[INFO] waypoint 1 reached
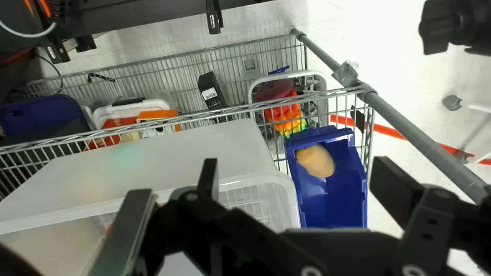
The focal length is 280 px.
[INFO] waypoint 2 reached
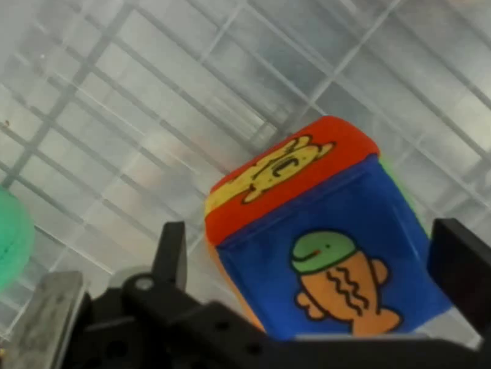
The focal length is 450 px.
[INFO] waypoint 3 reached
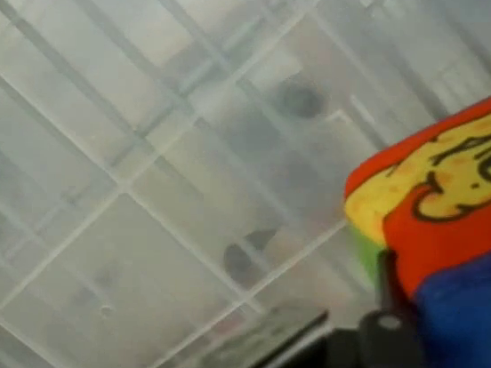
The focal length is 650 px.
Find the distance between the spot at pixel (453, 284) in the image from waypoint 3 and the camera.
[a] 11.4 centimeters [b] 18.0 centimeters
[a]
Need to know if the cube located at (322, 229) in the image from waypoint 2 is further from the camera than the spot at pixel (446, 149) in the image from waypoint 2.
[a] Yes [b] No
[b]
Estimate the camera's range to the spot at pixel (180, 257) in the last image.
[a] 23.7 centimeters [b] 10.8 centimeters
[a]
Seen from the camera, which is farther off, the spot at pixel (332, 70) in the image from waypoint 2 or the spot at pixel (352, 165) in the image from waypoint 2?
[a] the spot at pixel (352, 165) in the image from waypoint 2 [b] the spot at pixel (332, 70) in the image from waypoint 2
[b]
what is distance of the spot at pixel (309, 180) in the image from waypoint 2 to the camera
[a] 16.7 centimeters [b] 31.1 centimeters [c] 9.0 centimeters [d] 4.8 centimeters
[a]
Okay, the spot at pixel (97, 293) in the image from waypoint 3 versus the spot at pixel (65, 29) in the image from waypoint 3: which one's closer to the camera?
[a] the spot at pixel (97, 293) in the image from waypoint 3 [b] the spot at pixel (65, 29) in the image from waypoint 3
[b]
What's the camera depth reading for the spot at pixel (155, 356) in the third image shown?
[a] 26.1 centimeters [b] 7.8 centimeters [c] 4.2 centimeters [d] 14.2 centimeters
[a]
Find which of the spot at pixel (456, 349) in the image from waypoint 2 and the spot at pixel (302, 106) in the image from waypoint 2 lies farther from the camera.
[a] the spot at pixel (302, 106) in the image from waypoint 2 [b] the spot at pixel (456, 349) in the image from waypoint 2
[a]
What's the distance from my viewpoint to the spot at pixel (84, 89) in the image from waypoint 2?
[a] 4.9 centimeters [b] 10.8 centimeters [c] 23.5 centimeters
[c]
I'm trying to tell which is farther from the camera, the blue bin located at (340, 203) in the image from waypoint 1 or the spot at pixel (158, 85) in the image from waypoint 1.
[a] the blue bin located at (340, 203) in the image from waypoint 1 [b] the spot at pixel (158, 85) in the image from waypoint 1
[b]
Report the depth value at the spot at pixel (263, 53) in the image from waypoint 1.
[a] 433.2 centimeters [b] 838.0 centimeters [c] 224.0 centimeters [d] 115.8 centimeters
[d]
